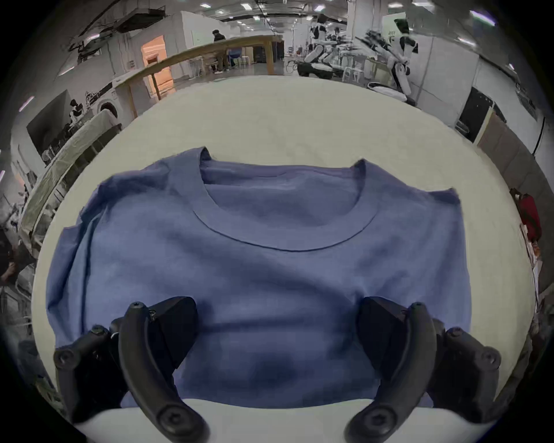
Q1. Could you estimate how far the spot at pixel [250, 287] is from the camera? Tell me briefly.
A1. The camera is 11.7 cm from the spot at pixel [250, 287].

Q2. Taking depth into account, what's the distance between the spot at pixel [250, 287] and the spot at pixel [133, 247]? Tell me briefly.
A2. Roughly 13.1 cm.

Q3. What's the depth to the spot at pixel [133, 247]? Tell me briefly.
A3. It's about 12.6 cm away.

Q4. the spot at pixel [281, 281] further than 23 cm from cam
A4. nope

